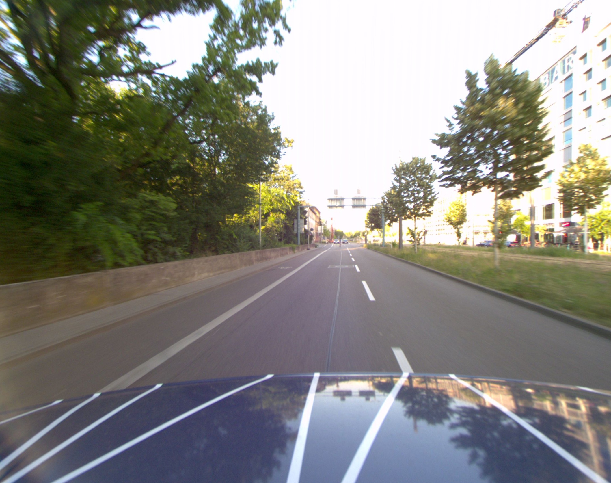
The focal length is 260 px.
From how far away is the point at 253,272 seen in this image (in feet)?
42.9

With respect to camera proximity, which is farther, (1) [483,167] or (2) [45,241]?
(1) [483,167]

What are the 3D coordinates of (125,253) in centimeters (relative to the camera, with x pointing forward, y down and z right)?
(696, 32, -457)

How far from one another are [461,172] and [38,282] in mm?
12184

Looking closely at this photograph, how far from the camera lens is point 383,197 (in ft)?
94.5

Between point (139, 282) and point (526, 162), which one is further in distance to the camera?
point (526, 162)

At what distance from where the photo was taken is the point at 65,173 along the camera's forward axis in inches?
217

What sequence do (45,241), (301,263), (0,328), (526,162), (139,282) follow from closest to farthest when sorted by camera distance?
(0,328) → (45,241) → (139,282) → (526,162) → (301,263)

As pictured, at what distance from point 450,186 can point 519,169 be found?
2.07 m

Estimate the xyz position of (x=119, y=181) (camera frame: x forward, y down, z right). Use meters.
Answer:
(9.04, -1.99, -6.13)

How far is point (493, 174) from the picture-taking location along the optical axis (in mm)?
9147

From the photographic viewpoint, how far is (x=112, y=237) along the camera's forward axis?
686 cm

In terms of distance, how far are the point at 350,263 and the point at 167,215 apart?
11358mm

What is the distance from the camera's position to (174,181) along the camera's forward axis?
15.8 m

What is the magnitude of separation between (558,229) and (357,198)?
41497 millimetres

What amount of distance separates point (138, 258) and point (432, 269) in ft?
37.5

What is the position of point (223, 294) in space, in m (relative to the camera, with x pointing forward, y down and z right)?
(8.59, 1.71, -2.62)

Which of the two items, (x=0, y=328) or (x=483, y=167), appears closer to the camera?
(x=0, y=328)

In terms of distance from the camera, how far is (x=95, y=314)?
5.87 meters

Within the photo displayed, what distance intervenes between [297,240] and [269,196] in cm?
1067

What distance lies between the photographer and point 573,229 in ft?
124

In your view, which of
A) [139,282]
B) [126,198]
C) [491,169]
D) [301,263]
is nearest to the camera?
[139,282]

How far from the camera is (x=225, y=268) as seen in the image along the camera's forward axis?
1202 centimetres
